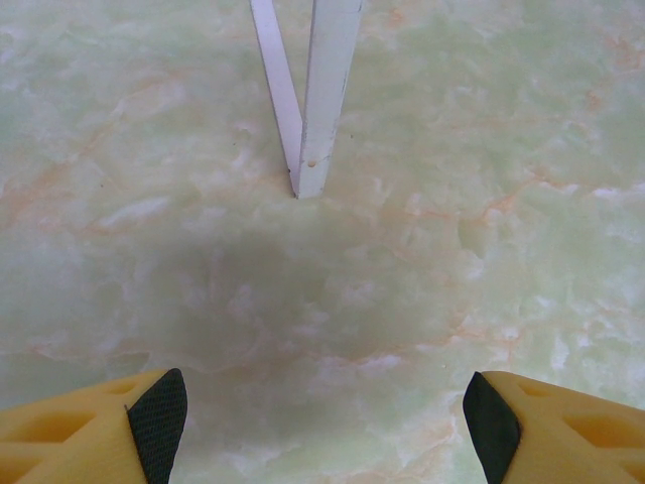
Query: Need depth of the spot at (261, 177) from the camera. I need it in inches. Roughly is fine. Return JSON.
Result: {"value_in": 7}
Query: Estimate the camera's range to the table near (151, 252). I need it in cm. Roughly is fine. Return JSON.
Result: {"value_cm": 17}
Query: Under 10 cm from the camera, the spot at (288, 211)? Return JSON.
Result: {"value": false}
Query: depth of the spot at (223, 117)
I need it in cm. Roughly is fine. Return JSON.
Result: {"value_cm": 19}
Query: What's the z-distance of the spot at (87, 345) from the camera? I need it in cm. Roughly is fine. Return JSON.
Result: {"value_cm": 15}
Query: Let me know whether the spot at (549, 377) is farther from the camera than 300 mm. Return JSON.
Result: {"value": false}
